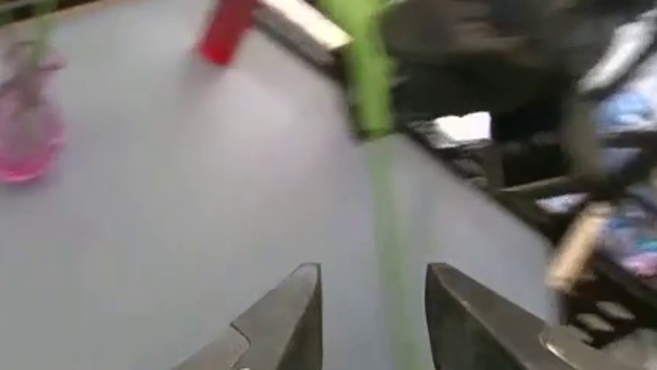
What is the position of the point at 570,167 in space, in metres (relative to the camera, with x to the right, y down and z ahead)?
(0.110, -0.008, 0.224)

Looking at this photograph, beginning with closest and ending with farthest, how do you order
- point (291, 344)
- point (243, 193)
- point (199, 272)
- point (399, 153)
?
point (291, 344)
point (199, 272)
point (243, 193)
point (399, 153)

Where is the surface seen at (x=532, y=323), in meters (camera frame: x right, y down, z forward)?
(0.031, 0.021, 0.074)

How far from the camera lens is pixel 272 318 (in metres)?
0.078

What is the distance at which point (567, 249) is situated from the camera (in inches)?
30.19

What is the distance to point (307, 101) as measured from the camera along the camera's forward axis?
719 millimetres

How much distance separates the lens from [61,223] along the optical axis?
0.386 meters

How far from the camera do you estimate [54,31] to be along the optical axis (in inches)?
21.11

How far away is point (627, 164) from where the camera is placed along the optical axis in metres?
0.728

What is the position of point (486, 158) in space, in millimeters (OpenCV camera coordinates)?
(81, -14, 254)

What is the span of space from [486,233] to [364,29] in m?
0.617

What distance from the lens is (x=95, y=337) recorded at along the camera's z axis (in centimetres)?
33.9

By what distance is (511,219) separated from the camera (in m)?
0.808

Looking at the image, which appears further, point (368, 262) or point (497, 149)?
point (368, 262)

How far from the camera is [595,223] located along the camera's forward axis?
766 mm

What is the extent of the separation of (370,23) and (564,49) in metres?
0.083

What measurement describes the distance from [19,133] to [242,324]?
355 mm

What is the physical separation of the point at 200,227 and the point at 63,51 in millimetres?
251

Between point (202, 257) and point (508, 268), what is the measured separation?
45.4cm

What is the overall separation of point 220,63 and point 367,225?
0.290 metres

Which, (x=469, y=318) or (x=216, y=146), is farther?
(x=216, y=146)

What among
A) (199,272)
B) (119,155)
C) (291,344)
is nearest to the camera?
(291,344)

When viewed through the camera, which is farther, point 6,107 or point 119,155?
point 119,155
